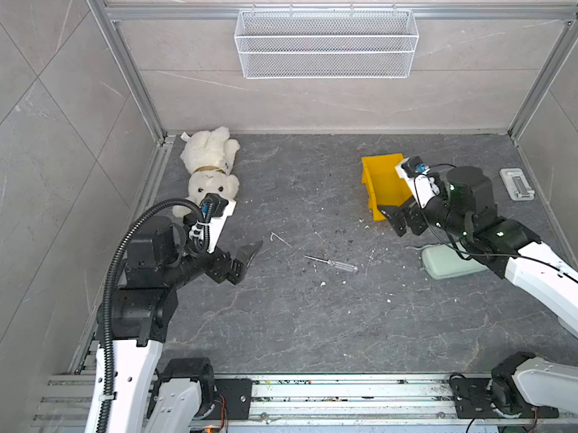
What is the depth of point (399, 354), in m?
0.810
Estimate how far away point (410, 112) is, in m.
1.211
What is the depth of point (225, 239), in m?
0.984
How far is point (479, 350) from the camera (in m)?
0.817
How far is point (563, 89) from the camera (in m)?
1.049
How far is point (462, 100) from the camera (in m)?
1.180
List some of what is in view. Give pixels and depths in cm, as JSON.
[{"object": "clear handle screwdriver", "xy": [340, 264], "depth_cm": 92.8}, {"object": "small metal hex key", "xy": [281, 239], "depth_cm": 98.8}, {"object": "white wire mesh basket", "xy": [385, 53], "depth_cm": 101.1}, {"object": "small white plastic tray", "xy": [514, 179], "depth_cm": 109.9}]
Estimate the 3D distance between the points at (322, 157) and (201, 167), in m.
0.363
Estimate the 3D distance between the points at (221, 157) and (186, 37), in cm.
33.8
